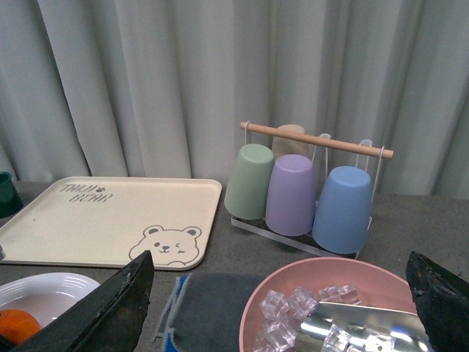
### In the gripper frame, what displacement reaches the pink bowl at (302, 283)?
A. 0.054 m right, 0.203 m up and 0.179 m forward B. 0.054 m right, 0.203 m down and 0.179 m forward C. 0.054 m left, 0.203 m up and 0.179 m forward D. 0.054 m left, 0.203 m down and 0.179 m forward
B

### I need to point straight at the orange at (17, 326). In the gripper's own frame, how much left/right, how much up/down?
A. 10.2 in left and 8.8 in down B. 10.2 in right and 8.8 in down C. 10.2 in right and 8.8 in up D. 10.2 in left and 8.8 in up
A

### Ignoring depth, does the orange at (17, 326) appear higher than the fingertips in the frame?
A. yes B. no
B

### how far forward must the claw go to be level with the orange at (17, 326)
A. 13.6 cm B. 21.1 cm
A

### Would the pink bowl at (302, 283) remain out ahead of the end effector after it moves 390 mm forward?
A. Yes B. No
B

